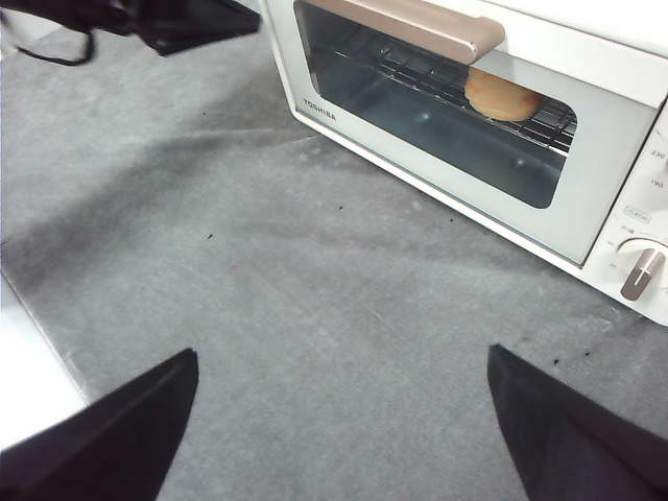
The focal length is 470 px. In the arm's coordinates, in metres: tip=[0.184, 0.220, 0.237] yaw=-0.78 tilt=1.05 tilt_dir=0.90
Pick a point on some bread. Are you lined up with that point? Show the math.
Bread: pixel (497, 98)
Going straight down, the gripper lands: below the picture
Offset right in the picture ≈ 0.089 m
Offset up in the picture ≈ 0.227 m
Picture right, in the arm's axes = (cos(yaw), sin(yaw)) = (cos(-0.78), sin(-0.78)) = (0.711, -0.703)
Picture up, in the arm's axes = (-sin(yaw), cos(yaw)) = (0.703, 0.711)
Move = offset right · picture right + offset up · picture up = 0.089 · (0.711, -0.703) + 0.227 · (0.703, 0.711) = (0.223, 0.099) m
New position = tip + move = (0.184, 0.220) + (0.223, 0.099) = (0.407, 0.319) m
Distance to move = √(0.223² + 0.099²) = 0.244 m
Lined up (within 0.02 m)? 0.244 ≥ 0.02, so no
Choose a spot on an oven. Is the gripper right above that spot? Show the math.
Oven: pixel (358, 91)
Going straight down, the gripper lands: below the picture
Offset right in the picture ≈ -0.015 m
Offset up in the picture ≈ 0.369 m
Picture right, in the arm's axes = (cos(yaw), sin(yaw)) = (cos(-0.78), sin(-0.78)) = (0.711, -0.703)
Picture up, in the arm's axes = (-sin(yaw), cos(yaw)) = (0.703, 0.711)
Move = offset right · picture right + offset up · picture up = -0.015 · (0.711, -0.703) + 0.369 · (0.703, 0.711) = (0.249, 0.273) m
New position = tip + move = (0.184, 0.220) + (0.249, 0.273) = (0.433, 0.493) m
Distance to move = √(0.249² + 0.273²) = 0.369 m
Lined up (within 0.02 m)? 0.369 ≥ 0.02, so no
